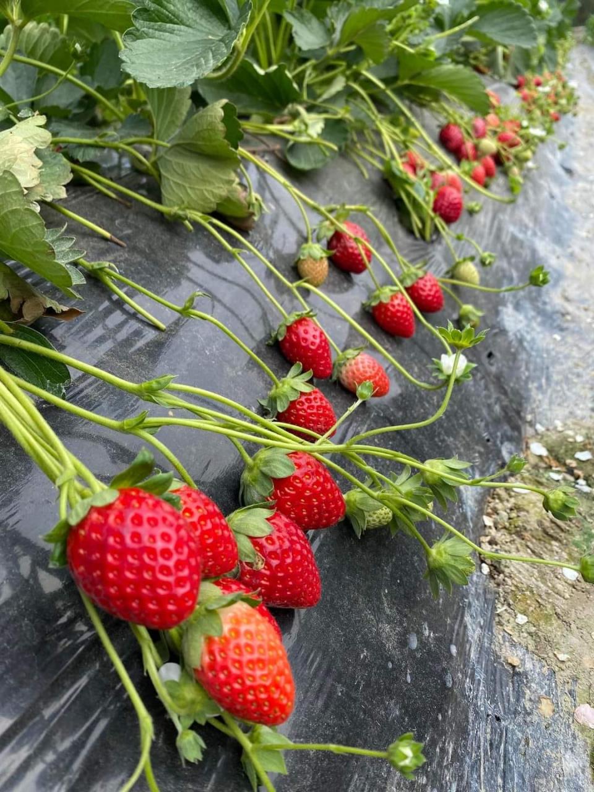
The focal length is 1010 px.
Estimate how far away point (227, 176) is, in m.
0.476
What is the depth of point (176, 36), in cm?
44.5
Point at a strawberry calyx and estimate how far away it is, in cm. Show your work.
Pixel: (109, 495)
Edge pixels: (44, 540), (158, 470)
Size in the image = √((158 − 44)² + (540 − 470)²) = 134 px
Physical size ≈ 3.9 cm
Depth = focal length × physical size / size in the image = 1010 × 3.9 / 134 = 29.4 cm
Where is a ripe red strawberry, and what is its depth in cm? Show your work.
Pixel: (136, 560)
Edge pixels: (90, 509), (189, 615)
Size in the image = √((189 − 90)² + (615 − 509)²) = 145 px
Physical size ≈ 4.2 cm
Depth = focal length × physical size / size in the image = 1010 × 4.2 / 145 = 29.3 cm
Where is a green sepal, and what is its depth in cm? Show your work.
Pixel: (448, 564)
Edge pixels: (435, 598), (458, 537)
Size in the image = √((458 − 435)² + (598 − 537)²) = 65 px
Physical size ≈ 2.4 cm
Depth = focal length × physical size / size in the image = 1010 × 2.4 / 65 = 37.3 cm
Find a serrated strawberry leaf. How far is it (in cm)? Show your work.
Pixel: (202, 159)
Edge pixels: (180, 208), (228, 101)
Size in the image = √((228 − 180)² + (208 − 101)²) = 117 px
Physical size ≈ 5.5 cm
Depth = focal length × physical size / size in the image = 1010 × 5.5 / 117 = 47.5 cm
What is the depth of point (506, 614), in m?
0.475
